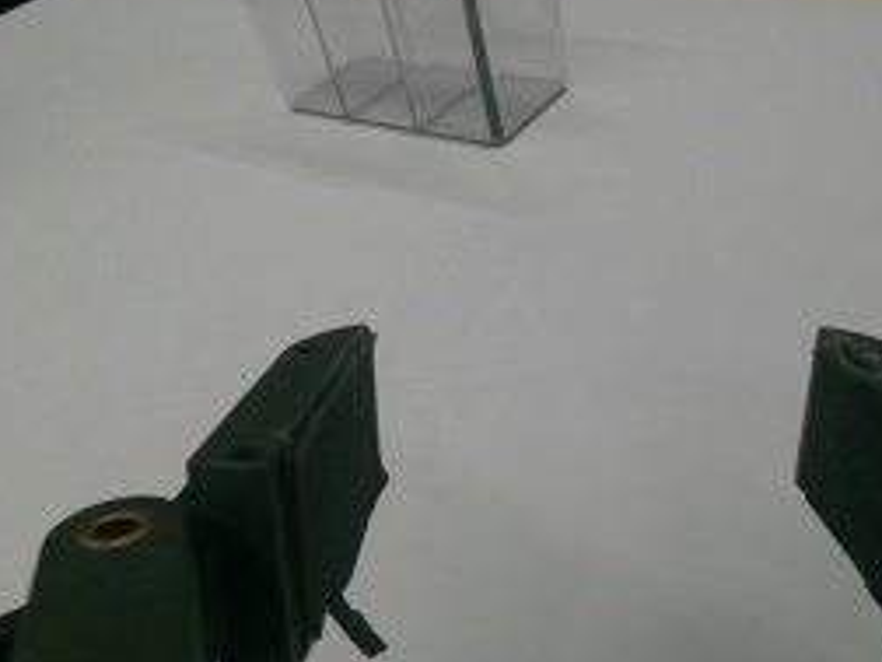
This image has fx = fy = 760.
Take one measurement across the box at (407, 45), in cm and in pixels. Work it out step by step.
Real span ≈ 13.4 cm
Opposite edges: (264, 45), (561, 45)
Span in the image = 561 − 264 = 297 px
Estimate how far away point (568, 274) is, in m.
0.244
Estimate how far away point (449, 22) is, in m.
0.274
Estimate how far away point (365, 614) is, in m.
0.169
